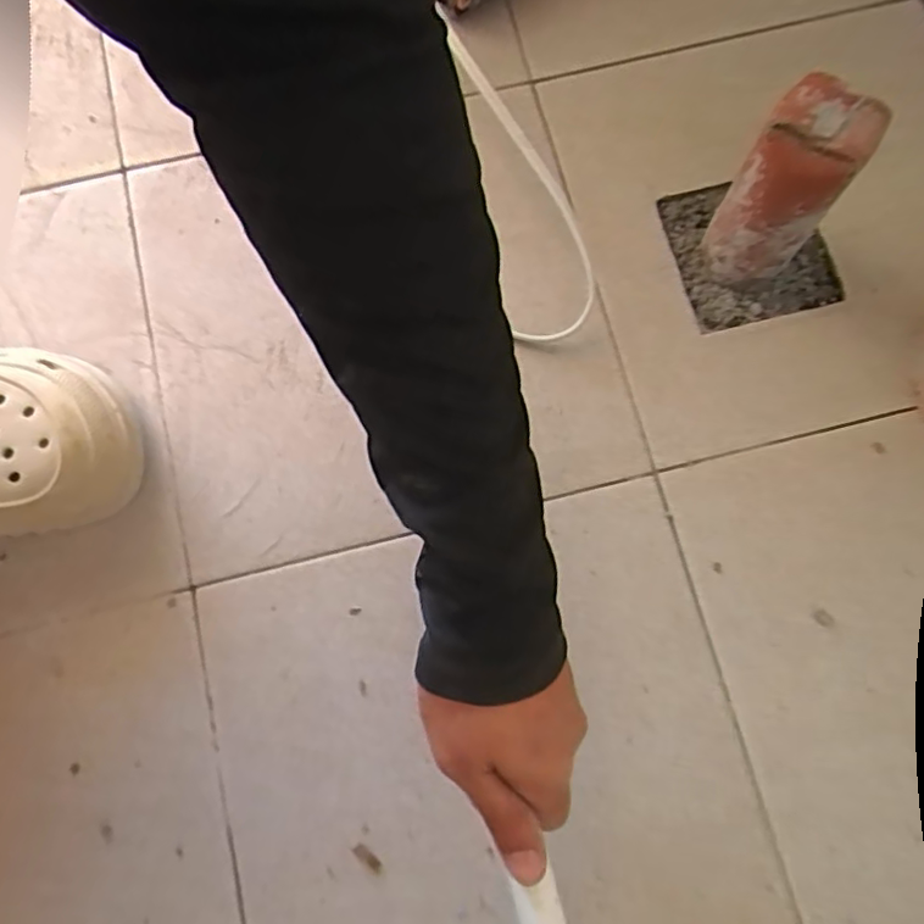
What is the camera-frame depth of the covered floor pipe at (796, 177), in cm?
41.2
